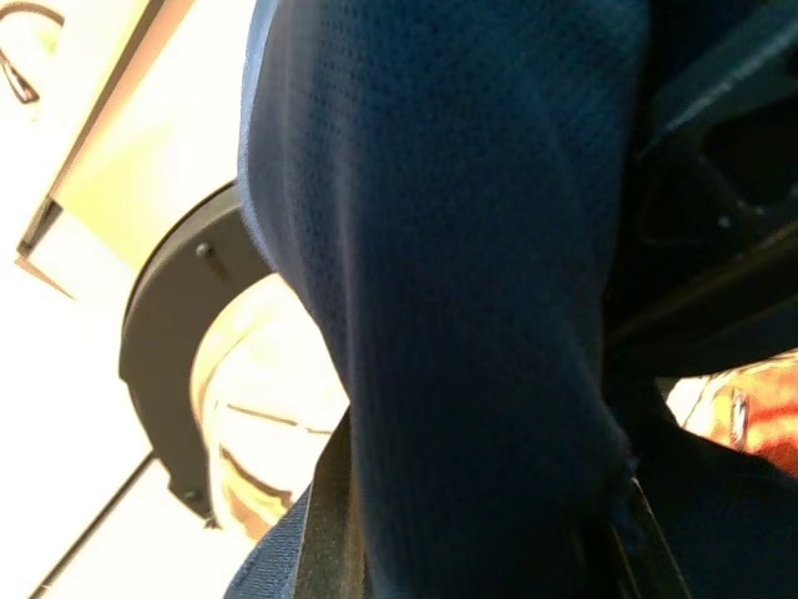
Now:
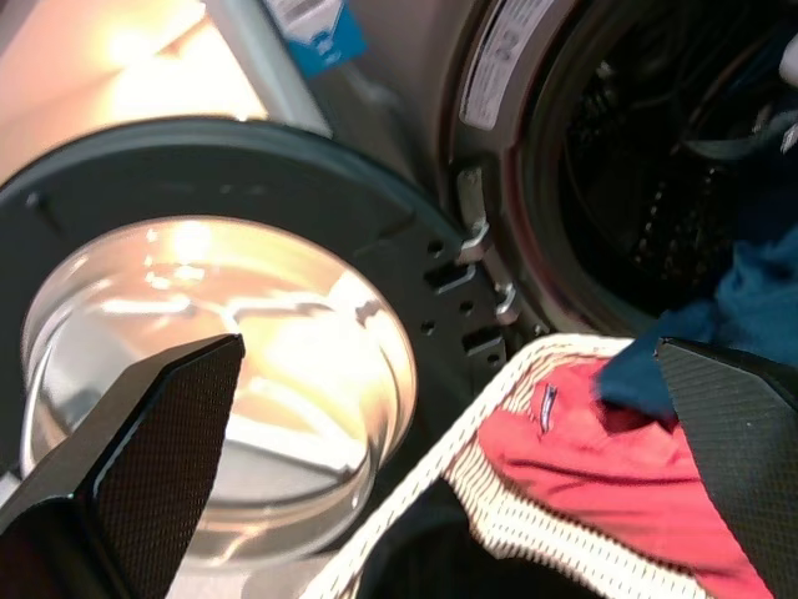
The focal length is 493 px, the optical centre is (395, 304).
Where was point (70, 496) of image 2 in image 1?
on the gripper
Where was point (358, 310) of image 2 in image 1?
hidden
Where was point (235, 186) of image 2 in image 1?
hidden
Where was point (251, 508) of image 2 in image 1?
hidden
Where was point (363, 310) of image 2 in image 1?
hidden
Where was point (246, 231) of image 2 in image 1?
hidden
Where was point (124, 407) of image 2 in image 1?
on the gripper
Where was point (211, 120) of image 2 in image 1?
hidden
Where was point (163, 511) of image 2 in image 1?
on the gripper
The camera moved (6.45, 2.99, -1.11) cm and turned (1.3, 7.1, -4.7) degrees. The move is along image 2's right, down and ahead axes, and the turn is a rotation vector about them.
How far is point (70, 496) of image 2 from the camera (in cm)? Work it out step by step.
In image 1: it moves with the camera, so can't triangulate
Depth: about 6.0 cm
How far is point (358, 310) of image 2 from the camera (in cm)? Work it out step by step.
In image 1: hidden, so can't triangulate
Depth: about 33.8 cm
